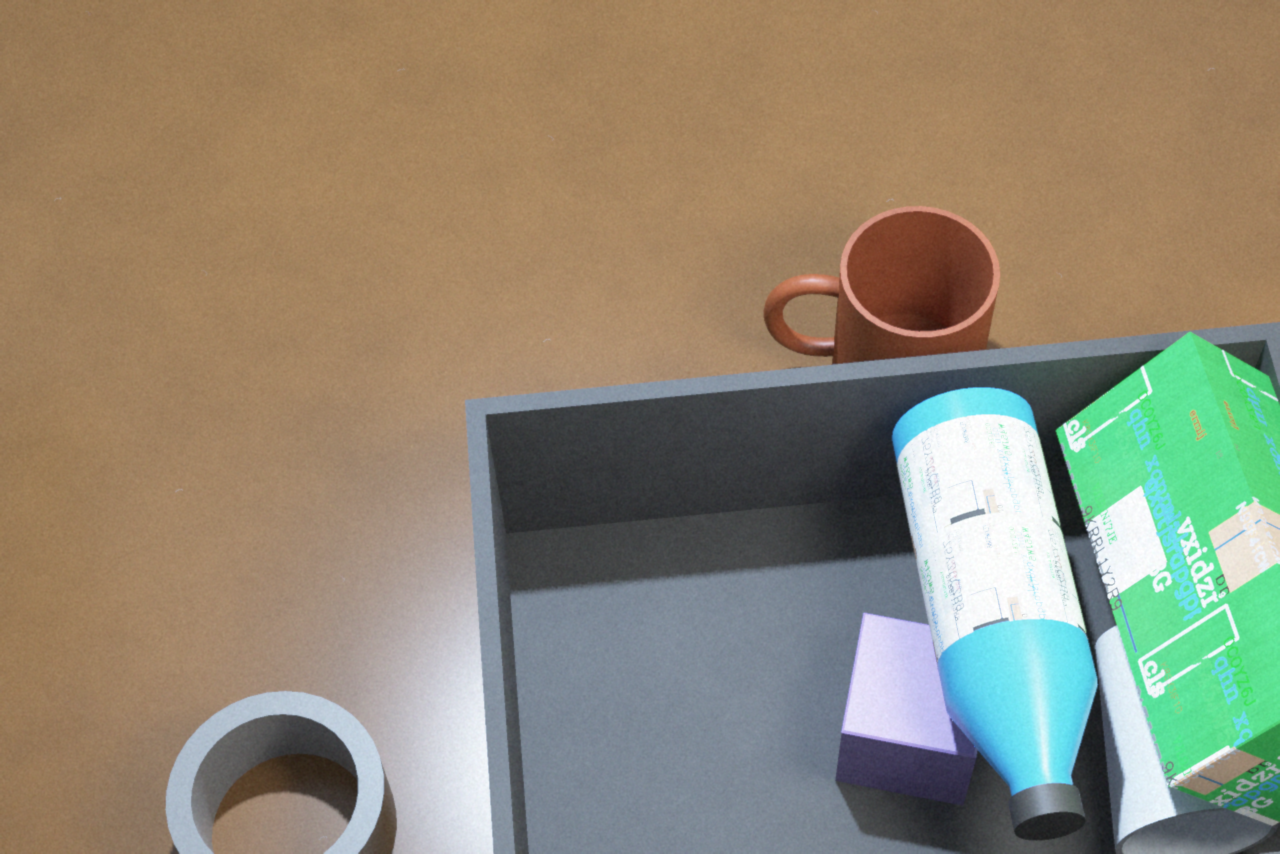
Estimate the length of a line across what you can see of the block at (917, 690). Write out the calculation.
True span ≈ 7.9 cm
Edge pixels: (899, 792), (929, 631)
Apparent span = √((929 - 899)² + (792 - 631)²) = 164 px
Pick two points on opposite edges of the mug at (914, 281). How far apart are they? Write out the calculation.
True span ≈ 11.4 cm
Edge pixels: (768, 295), (999, 273)
Apparent span = √((999 - 768)² + (295 - 273)²) = 232 px
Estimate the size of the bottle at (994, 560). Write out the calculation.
True span ≈ 20.6 cm
Edge pixels: (959, 390), (1051, 838)
Apparent span = √((1051 - 959)² + (838 - 390)²) = 457 px
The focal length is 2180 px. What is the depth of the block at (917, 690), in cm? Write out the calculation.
Depth = focal length · true span / apparent span = 2180 · 7.9 / 164 = 105.0 cm
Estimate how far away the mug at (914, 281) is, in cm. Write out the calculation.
Depth = focal length · true span / apparent span = 2180 · 11.4 / 232 = 107.1 cm
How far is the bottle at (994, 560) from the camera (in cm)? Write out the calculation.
Depth = focal length · true span / apparent span = 2180 · 20.6 / 457 = 98.3 cm
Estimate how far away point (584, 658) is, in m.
1.06
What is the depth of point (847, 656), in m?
1.06
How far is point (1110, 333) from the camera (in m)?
1.15
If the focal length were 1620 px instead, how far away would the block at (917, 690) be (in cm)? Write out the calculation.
Depth = focal length · true span / apparent span = 1620 · 7.9 / 164 = 78.0 cm
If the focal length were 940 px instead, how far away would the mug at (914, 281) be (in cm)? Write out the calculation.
Depth = focal length · true span / apparent span = 940 · 11.4 / 232 = 46.2 cm
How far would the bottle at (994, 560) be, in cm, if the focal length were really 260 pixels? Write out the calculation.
Depth = focal length · true span / apparent span = 260 · 20.6 / 457 = 11.7 cm
